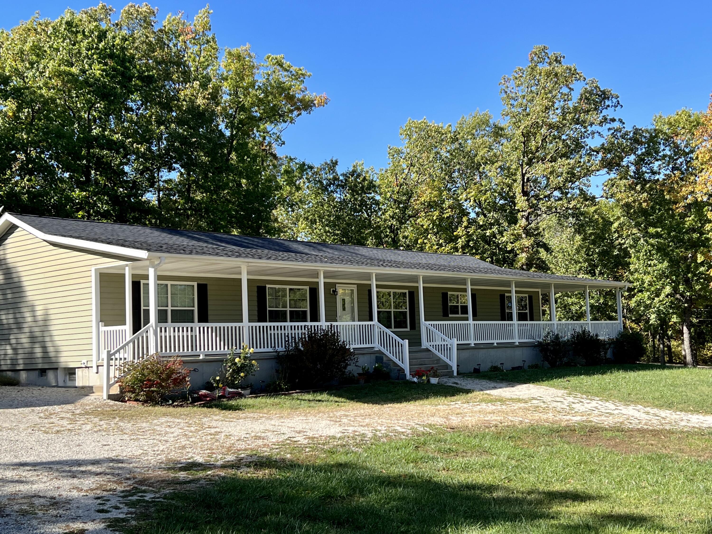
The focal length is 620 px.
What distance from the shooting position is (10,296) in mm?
17219

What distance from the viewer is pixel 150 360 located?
12156 millimetres

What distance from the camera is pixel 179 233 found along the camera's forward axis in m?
18.8

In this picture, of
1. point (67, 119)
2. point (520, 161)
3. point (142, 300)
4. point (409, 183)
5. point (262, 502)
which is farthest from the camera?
point (409, 183)

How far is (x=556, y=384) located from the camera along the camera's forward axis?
1667 cm

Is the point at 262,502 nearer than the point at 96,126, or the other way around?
the point at 262,502

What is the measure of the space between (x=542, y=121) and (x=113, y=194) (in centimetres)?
2106

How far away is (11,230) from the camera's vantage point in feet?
56.9

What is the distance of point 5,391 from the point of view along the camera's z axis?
1395 cm

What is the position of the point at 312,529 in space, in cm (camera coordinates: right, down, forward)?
(-35, 210, 494)

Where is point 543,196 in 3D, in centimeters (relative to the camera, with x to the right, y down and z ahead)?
(979, -369, 3228)

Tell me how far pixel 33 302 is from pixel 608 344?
20.6m

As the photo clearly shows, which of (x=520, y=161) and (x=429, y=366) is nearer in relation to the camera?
(x=429, y=366)

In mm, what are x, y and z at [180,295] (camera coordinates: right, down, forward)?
(-4760, 774, 16688)

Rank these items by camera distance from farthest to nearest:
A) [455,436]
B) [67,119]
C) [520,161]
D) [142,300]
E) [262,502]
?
[520,161] > [67,119] > [142,300] > [455,436] > [262,502]

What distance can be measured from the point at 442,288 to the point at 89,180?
15861 millimetres

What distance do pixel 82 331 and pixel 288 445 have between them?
29.7 feet

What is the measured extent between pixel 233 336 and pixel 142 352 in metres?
2.47

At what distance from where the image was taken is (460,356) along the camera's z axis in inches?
792

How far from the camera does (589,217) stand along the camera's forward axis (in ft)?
104

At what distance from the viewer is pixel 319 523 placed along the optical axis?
511cm

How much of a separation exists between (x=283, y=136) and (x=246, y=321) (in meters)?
25.8

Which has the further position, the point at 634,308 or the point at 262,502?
the point at 634,308
